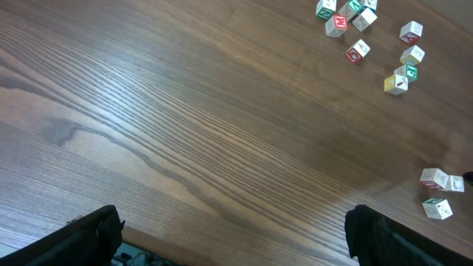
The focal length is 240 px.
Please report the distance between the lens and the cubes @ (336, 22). Its depth is about 48.4 cm.
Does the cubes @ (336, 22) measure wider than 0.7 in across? Yep
